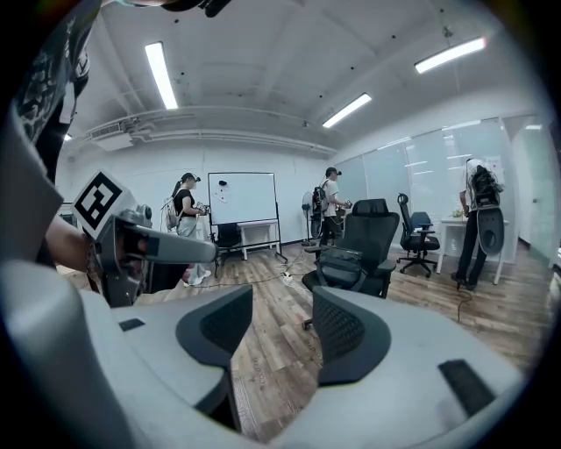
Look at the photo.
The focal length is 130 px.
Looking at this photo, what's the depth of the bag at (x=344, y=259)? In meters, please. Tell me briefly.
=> 0.85m or so.
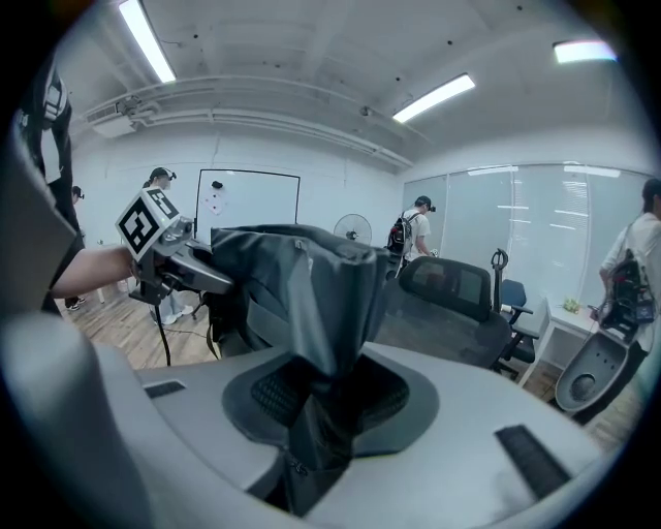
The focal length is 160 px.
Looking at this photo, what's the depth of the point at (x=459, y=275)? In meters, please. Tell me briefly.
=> 0.48m or so.
